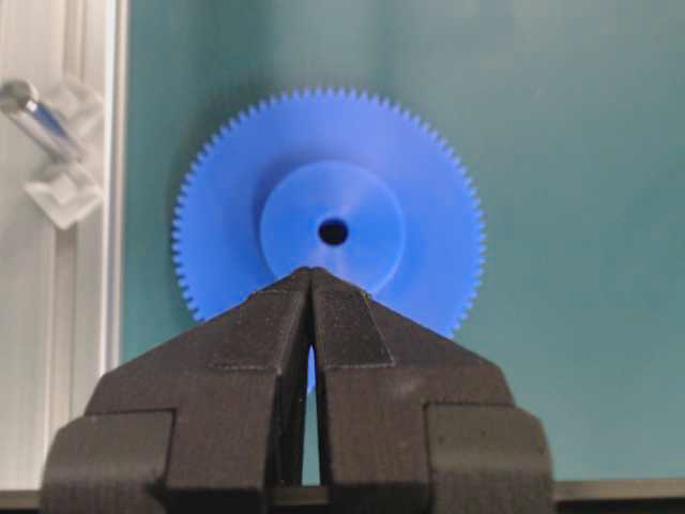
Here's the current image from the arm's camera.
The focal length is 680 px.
What is the depth value of the point at <531, 172>?
Answer: 298 millimeters
In three-dimensional space, how far apart are the point at <469, 30> and the point at <531, 172>?
Answer: 71 millimeters
What's the depth to the point at <495, 265>?
Answer: 289 millimeters
Please report the distance between the lens and the point at <261, 75>.
Answer: 297 millimeters
Please report the distance between the lens and the point at <469, 30>.
Answer: 308 millimeters
Does the point at <374, 56> or the point at <339, 296> sit farther from the camera?
Answer: the point at <374, 56>
